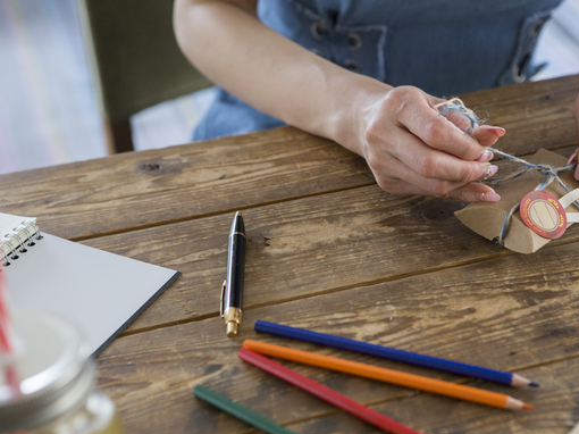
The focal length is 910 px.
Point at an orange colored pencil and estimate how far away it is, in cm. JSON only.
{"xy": [387, 375], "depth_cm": 51.4}
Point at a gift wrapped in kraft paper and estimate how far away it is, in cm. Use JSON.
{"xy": [534, 206], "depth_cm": 59.8}
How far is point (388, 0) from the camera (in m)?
0.796
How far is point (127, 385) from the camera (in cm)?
51.9
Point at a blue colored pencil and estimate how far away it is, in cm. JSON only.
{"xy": [395, 355], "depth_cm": 52.7}
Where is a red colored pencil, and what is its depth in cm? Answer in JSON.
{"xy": [364, 414], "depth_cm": 49.5}
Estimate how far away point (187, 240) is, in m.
0.618
